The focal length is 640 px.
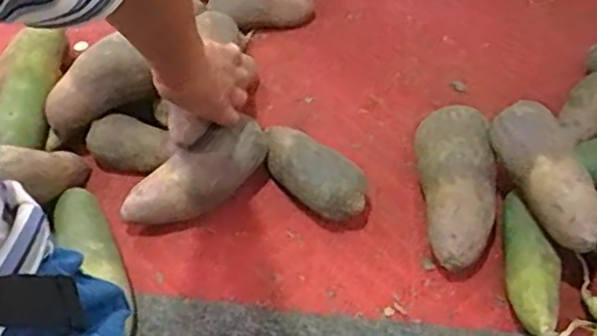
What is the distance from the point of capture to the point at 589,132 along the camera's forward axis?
2.361 feet

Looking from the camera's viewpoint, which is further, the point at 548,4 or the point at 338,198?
the point at 548,4

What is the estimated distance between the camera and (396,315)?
25.05 inches

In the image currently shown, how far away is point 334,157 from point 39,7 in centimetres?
48.0

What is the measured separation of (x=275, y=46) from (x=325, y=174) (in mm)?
312

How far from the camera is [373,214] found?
722 mm

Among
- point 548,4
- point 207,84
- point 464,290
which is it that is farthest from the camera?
point 548,4

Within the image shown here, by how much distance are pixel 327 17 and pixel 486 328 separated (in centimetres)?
53.5

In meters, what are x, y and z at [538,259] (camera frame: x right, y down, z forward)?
(0.235, 0.090, 0.629)

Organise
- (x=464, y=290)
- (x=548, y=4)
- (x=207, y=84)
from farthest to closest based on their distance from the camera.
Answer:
1. (x=548, y=4)
2. (x=464, y=290)
3. (x=207, y=84)

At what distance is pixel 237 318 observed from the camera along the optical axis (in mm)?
635

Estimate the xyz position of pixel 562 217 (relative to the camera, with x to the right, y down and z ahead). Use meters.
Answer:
(0.244, 0.045, 0.592)

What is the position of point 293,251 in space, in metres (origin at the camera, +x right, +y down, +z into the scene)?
(-0.005, 0.091, 0.700)

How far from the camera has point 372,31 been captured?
96.4 cm

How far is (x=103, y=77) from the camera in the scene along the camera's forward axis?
0.712 meters

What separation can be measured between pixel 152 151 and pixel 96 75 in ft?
0.345

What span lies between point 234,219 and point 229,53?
197 millimetres

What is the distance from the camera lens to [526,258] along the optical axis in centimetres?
63.9

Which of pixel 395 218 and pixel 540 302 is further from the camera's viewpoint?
pixel 395 218

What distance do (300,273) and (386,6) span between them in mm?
502

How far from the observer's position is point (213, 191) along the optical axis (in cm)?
69.1

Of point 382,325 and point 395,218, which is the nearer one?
point 382,325

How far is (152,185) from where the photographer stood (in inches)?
26.63
